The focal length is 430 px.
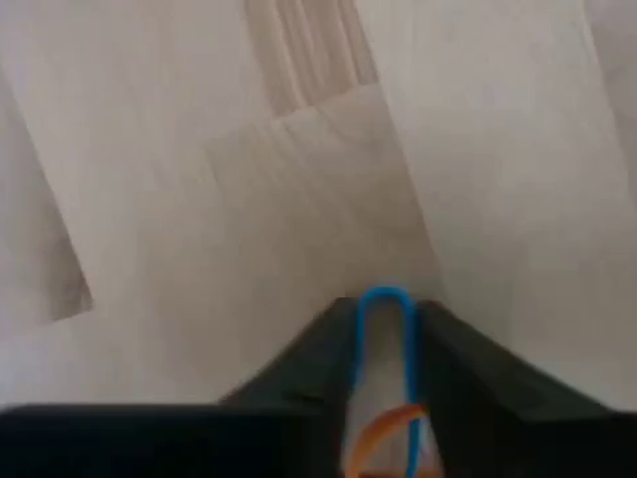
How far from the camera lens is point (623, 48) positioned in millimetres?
86

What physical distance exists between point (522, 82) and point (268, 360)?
0.091 m

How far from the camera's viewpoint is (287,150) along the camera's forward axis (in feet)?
0.347

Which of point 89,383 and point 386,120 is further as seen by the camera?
point 89,383

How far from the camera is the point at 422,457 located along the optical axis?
0.108 meters

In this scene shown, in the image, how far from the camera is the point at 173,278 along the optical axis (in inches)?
4.62

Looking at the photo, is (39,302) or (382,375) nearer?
(382,375)

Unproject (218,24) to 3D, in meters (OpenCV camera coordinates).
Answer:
(-0.024, -0.052, 0.105)

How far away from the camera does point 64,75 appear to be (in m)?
0.117

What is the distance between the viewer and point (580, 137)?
0.296ft

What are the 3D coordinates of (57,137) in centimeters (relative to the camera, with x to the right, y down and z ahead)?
(-7.0, -2.7, 12.0)

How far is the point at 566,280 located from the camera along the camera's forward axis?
9.5cm

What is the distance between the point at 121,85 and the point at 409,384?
105mm

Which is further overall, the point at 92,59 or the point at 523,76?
the point at 92,59

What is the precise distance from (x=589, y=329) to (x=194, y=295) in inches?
3.88

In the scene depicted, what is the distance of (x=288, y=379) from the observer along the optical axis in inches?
2.55

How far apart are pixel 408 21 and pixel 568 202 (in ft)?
0.178

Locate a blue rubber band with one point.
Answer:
(384,348)
